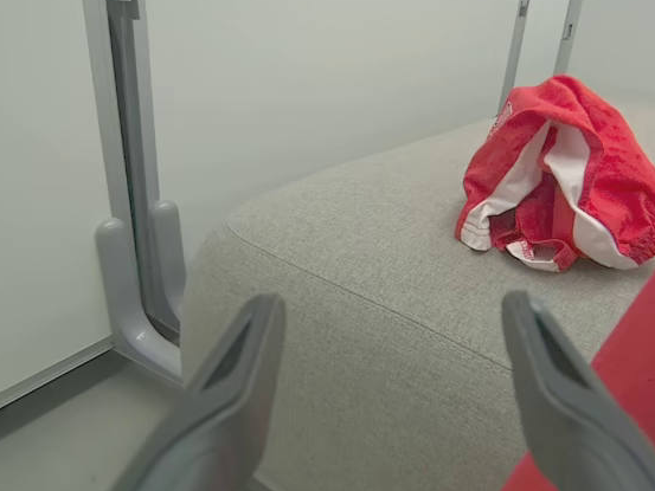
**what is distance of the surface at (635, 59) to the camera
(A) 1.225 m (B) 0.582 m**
(A) 1.225 m

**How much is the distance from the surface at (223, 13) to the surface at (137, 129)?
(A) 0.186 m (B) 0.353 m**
(A) 0.186 m

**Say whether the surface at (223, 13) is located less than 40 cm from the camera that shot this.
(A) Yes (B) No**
(B) No

